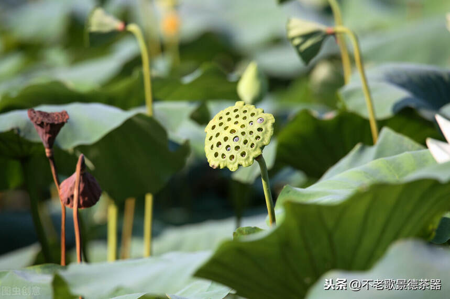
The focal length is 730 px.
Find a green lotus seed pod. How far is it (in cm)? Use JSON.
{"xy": [237, 136], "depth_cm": 96.0}
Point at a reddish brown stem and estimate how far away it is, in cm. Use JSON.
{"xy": [62, 206], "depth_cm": 109.9}
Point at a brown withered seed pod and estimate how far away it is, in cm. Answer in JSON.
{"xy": [85, 190], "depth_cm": 103.5}
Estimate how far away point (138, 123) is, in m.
1.379
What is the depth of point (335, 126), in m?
1.546
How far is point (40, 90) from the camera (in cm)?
153.4
